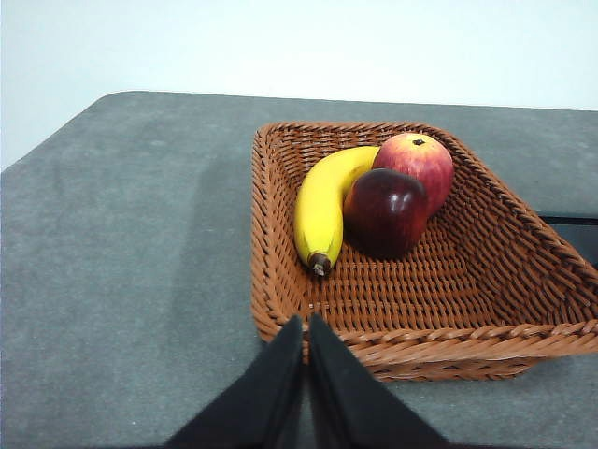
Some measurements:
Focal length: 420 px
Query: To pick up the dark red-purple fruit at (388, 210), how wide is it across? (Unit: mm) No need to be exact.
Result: 59
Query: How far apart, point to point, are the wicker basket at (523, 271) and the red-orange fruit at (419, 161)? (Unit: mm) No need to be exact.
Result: 114
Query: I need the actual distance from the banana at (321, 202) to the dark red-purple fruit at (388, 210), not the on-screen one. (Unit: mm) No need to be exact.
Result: 51
